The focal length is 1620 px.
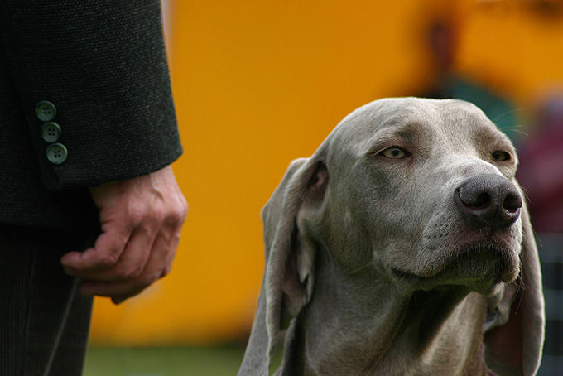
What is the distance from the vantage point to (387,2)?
13.8m

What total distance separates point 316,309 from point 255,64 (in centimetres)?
899

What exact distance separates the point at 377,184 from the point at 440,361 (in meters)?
0.59

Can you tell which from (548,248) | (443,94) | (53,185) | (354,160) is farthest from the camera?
(443,94)

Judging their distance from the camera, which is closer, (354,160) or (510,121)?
(354,160)

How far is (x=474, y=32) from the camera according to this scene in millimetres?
13687

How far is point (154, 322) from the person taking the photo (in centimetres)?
1424

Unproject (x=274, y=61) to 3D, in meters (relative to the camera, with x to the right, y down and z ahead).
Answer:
(-0.06, -1.10, 14.12)

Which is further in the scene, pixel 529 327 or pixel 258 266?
pixel 258 266

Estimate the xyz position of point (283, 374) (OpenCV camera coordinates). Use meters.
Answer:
(0.01, 0.62, 5.34)

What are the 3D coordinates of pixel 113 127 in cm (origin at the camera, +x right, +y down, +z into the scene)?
(-44, -16, 425)

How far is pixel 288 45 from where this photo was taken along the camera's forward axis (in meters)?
14.1

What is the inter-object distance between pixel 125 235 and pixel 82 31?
0.59 metres

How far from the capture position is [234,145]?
14.3 metres

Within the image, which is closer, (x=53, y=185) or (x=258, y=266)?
(x=53, y=185)

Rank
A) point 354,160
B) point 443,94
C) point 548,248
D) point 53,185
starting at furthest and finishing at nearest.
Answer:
point 443,94 > point 548,248 > point 354,160 > point 53,185

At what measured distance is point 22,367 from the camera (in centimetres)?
427

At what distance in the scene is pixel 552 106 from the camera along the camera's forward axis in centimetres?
1329

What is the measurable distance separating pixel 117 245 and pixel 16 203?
348 millimetres

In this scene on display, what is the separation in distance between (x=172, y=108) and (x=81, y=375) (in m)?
1.03

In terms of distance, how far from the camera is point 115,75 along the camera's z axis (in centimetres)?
421

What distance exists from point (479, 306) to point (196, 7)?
9.21 meters

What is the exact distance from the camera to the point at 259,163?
46.8 ft
